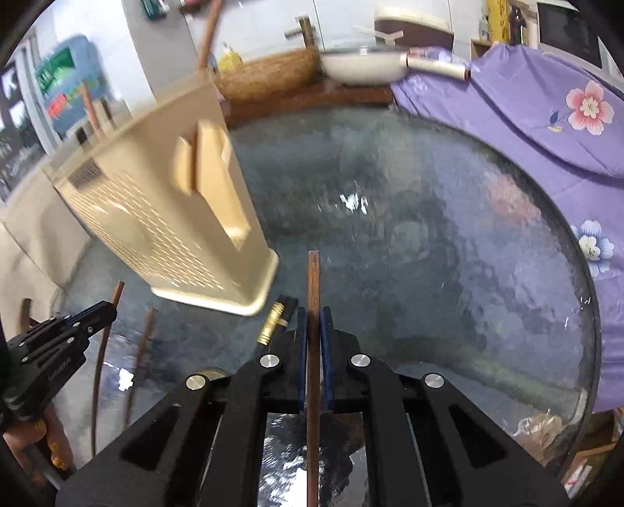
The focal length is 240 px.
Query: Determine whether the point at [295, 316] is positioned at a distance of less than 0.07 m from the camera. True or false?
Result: false
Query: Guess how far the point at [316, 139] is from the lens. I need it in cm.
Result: 36.0
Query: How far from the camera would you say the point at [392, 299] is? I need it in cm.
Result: 16.3
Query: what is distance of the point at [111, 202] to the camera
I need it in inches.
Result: 3.7
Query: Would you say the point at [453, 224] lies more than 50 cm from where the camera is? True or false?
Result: false
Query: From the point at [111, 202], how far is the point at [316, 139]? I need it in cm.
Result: 32.8
